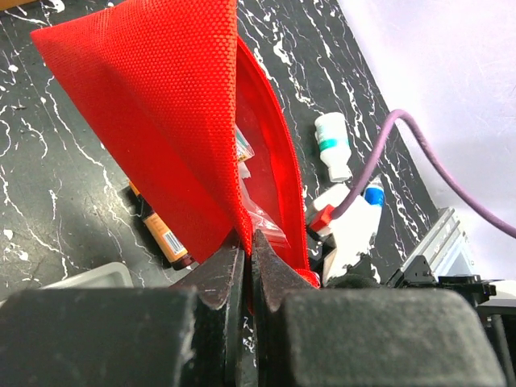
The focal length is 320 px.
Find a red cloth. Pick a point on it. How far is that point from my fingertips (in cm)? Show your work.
Where the fingertips would meet: pixel (248, 236), depth ≈ 14.9 cm
Red cloth: pixel (147, 70), depth ≈ 10.2 cm
Forward = object depth − fingertip depth = 10.2 − 14.9 = -4.7 cm
Right of the fingertips ≈ -3.2 cm
Down from the fingertips ≈ -5.9 cm
Total distance = √(forward² + right² + down²) = √((-4.7)² + (-3.2)² + (-5.9)²) = 8.2 cm
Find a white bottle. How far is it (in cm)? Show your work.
Pixel: (330, 125)
Edge pixels: (320, 149), (348, 145)
Span in pixels = √((348 − 320)² + (149 − 145)²) = 28 px
Real span ≈ 4.2 cm
Depth = focal length × real span / span in pixels = 320 × 4.2 / 28 = 48.0 cm
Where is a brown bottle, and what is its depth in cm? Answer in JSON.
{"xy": [171, 246], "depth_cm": 29.1}
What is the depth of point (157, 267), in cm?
31.8
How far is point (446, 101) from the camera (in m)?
0.620
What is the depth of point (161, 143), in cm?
12.5
